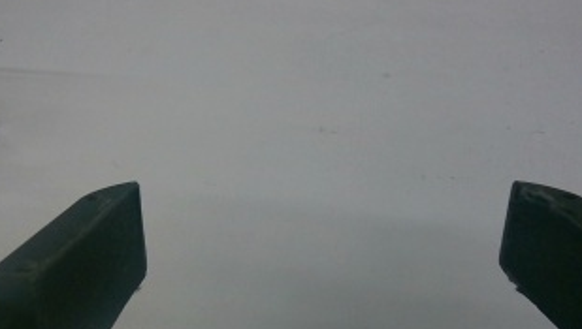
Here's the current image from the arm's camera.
How far from the camera would you say the spot at column 413, row 281 is in inches? Just the number.

5.9

What's the distance to the spot at column 530, row 4 from the camera position in inches? Just the number.

9.9

Distance of the spot at column 366, row 277 relative to the spot at column 379, row 279 in inches? Just the number.

0.2

Which is nearer to the camera, would you say: the spot at column 473, row 247 or the spot at column 543, row 96?

spot at column 473, row 247

please estimate depth for the spot at column 379, row 279
[inches] Just the number.

6.0

Estimate the camera's range to the spot at column 309, row 313. [inches] Just the number.

5.7

